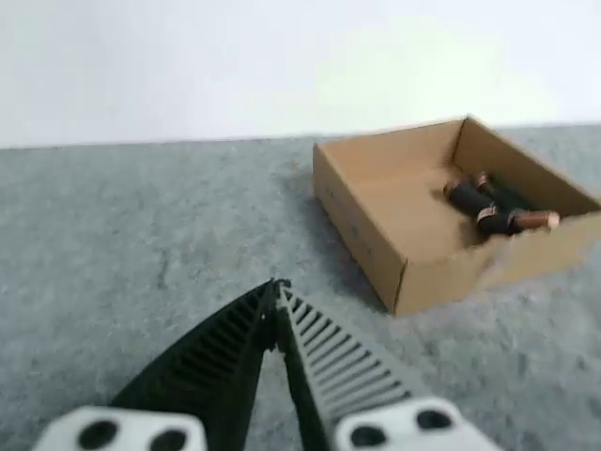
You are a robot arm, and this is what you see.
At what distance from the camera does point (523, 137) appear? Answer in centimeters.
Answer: 44.8
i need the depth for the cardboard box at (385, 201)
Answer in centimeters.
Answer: 36.1
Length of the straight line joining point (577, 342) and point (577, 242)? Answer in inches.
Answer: 2.6
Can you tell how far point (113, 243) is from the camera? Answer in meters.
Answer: 0.331
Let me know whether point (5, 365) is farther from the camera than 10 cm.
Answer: Yes.
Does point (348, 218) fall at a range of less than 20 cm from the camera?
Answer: No.
